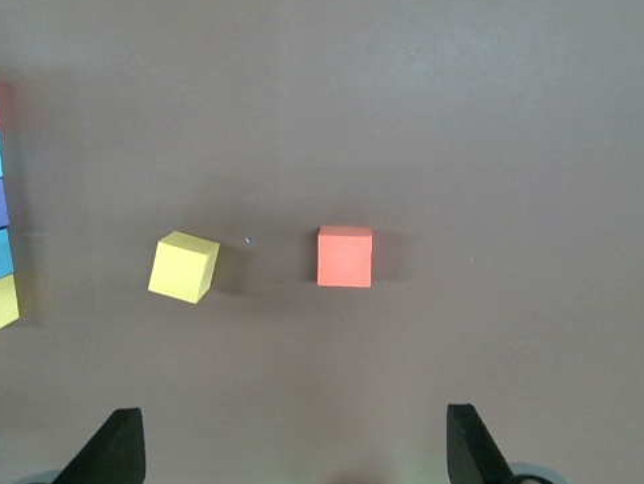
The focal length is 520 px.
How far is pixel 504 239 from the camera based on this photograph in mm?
635

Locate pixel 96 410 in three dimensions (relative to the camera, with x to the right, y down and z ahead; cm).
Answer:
(-31.5, 23.5, 72.9)

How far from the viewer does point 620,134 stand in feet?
1.958

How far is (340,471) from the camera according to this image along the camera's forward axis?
0.723 meters

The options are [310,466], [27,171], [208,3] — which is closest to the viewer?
[208,3]

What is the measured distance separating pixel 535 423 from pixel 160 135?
61.4 cm

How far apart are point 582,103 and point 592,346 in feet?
1.006

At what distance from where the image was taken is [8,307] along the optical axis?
2.240 ft

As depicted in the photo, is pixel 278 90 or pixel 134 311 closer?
pixel 278 90

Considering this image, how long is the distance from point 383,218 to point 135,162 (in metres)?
0.317

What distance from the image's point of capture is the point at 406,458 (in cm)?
71.2

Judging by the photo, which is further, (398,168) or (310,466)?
(310,466)

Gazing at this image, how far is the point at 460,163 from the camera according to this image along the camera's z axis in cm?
61.8

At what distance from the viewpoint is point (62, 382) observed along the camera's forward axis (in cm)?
72.3

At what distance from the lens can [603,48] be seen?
57.7 cm

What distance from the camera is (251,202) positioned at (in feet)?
2.119

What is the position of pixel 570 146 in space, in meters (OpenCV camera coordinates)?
(0.295, -0.114, 0.604)

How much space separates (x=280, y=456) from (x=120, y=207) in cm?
40.2

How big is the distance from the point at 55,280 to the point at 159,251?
189 mm

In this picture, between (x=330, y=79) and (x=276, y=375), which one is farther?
(x=276, y=375)

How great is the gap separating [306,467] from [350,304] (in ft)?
0.812

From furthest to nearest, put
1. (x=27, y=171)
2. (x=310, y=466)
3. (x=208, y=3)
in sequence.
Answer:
(x=310, y=466) → (x=27, y=171) → (x=208, y=3)

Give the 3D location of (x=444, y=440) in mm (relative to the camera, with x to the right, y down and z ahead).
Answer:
(166, 269, 702)
